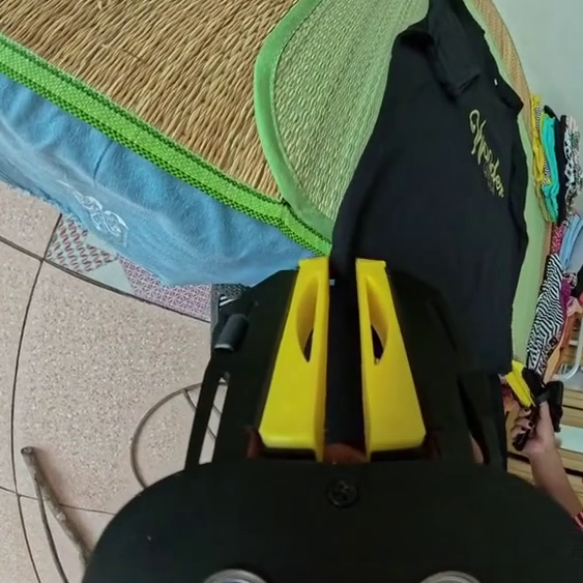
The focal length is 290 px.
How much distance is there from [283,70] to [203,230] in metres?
0.142

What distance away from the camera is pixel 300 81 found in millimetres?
204

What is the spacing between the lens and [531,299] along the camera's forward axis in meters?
0.936

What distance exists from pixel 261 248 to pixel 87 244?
25.50 inches

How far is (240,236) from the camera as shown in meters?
0.225

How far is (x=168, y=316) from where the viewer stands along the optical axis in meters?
0.808

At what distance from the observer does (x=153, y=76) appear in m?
0.143

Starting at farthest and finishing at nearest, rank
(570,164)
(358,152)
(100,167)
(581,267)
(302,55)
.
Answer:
(581,267) > (570,164) > (358,152) > (302,55) > (100,167)

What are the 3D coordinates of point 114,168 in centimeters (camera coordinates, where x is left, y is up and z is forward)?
(12.0, 7.7, 16.5)

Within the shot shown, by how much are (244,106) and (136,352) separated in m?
0.767

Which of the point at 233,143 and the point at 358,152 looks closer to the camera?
the point at 233,143

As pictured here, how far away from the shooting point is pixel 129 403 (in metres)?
0.761

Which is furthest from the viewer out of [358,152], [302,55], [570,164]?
[570,164]

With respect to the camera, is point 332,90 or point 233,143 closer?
point 233,143

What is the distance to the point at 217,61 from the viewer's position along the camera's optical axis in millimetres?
164

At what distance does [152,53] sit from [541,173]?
1261mm

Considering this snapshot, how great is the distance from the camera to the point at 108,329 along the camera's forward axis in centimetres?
70.7

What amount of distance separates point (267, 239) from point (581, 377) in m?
2.326

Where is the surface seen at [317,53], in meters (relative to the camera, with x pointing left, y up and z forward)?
(-0.014, 0.214, 0.209)

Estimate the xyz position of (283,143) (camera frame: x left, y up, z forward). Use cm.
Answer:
(0.9, 10.9, 19.9)

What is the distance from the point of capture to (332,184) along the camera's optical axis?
0.240 meters

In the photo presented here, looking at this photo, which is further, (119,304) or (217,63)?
(119,304)

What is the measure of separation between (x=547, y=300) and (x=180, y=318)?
61.85 inches
